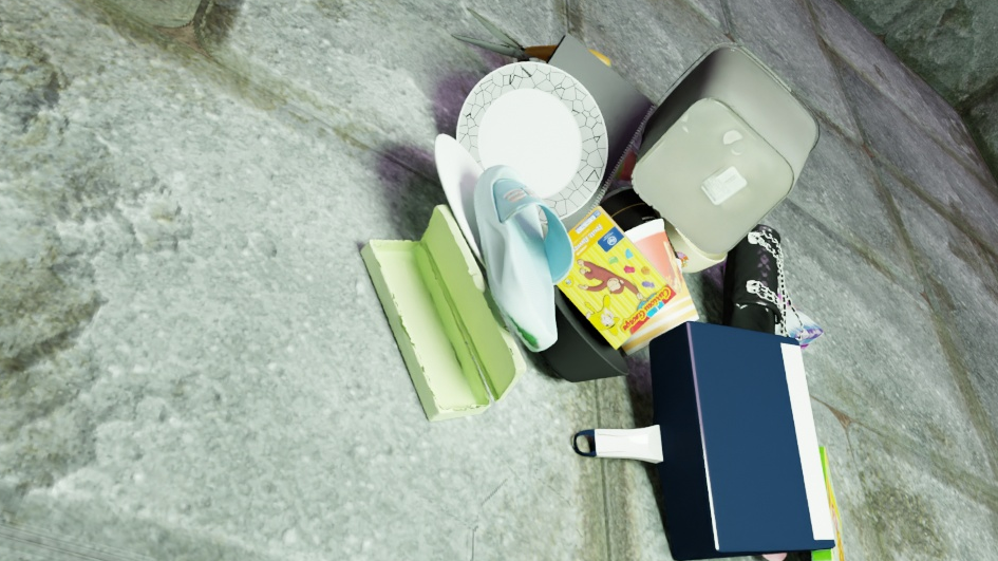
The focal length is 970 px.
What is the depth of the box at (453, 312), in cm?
89.1
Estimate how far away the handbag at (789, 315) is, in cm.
141.2
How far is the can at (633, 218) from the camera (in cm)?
123.3
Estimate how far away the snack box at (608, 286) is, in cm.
104.7
